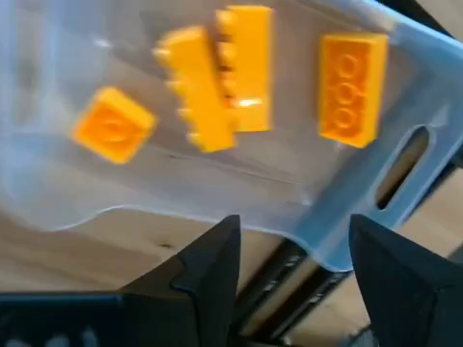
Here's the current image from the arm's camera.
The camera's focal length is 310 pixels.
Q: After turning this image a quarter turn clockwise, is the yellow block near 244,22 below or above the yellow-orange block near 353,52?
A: Above.
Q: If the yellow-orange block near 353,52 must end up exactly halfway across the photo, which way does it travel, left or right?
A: Left.
